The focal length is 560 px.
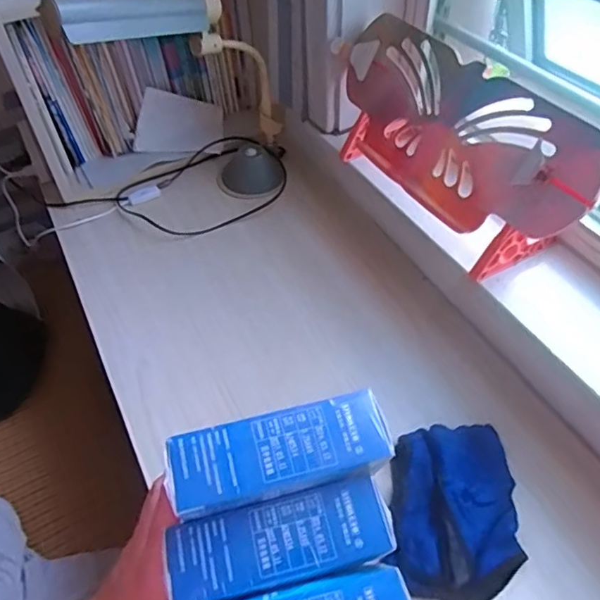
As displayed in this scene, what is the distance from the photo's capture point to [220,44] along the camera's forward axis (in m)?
0.849

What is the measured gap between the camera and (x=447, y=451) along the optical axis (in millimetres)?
692

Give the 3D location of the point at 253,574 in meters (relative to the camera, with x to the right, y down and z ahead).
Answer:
(-0.023, 0.132, 0.282)

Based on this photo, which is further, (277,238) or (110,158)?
(110,158)

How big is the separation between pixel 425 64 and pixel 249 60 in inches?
18.25

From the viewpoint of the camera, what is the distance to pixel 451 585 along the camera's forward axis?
61.7cm

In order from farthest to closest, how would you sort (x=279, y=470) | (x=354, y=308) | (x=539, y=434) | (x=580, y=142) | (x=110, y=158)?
(x=110, y=158) → (x=354, y=308) → (x=539, y=434) → (x=580, y=142) → (x=279, y=470)

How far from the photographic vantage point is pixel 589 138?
1.997 ft

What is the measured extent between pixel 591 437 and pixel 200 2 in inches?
30.70

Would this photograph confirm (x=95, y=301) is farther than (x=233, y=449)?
Yes

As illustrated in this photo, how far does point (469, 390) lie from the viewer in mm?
807

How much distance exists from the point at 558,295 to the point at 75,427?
2.842 ft

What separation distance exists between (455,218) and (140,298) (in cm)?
53.1

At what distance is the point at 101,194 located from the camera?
1051 millimetres

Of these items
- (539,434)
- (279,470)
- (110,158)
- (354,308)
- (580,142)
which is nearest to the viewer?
(279,470)

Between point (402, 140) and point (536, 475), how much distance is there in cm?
48.0

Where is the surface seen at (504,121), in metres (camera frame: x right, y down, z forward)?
(0.250, -0.220, 0.679)

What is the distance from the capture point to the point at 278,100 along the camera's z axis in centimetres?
109.6

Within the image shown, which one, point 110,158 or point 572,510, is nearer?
point 572,510

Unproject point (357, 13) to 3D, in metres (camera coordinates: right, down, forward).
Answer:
(0.087, -0.437, 0.823)

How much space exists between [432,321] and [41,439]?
0.758m

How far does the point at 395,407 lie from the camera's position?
80.8cm

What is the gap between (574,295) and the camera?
0.730 meters
